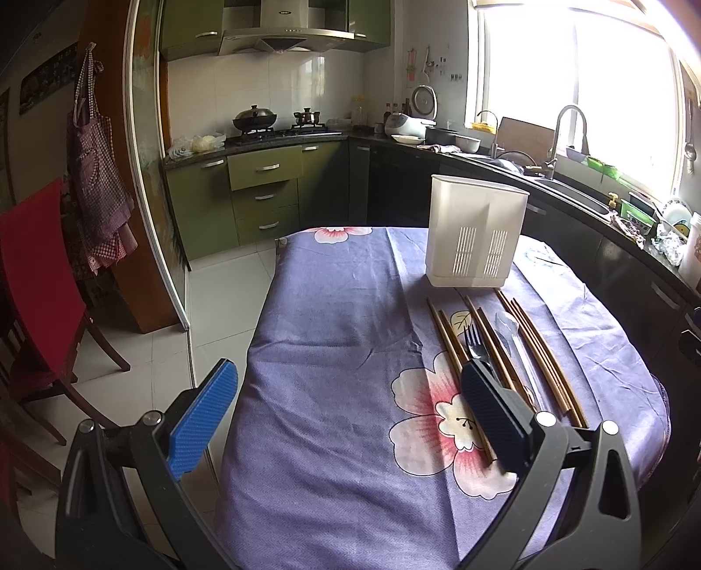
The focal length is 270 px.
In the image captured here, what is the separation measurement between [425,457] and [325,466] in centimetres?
8.7

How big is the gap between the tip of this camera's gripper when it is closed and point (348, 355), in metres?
0.166

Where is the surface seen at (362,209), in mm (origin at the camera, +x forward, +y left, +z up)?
(1880, -107, 555)

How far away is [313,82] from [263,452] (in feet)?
8.194

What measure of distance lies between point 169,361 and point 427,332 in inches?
49.92

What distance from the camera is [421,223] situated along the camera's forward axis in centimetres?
140.2

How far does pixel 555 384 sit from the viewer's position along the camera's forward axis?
0.758 ft

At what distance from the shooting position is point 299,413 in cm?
23.2

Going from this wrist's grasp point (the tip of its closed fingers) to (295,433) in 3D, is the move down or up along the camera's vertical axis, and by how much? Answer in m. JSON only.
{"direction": "down", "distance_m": 0.097}

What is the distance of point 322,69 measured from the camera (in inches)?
69.53

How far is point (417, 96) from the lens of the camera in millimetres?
1490

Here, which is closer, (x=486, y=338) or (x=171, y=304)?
(x=486, y=338)

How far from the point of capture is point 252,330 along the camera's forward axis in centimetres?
129.4

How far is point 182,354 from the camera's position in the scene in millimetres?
1121

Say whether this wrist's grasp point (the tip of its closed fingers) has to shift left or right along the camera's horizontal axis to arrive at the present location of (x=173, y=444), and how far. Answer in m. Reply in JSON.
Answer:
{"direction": "left", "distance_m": 0.051}

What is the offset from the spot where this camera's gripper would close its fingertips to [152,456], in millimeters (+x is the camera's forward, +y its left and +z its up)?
(-83, 53, -11)

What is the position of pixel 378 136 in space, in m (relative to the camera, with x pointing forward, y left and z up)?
(1.627, -0.209, 1.025)

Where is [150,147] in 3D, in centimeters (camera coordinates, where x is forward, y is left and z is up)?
(103.1, 108.2, 76.5)

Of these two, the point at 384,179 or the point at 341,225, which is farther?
the point at 341,225

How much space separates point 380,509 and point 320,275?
1.086ft

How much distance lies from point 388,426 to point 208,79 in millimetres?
2351

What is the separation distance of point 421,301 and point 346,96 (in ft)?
7.919

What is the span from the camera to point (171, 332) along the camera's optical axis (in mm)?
1228

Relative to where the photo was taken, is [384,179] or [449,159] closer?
[449,159]

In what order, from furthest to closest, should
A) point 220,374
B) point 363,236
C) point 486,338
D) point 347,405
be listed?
point 363,236 > point 486,338 > point 347,405 > point 220,374

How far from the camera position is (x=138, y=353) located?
42.56 inches

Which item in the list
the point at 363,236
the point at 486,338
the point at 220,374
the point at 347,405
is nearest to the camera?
the point at 220,374
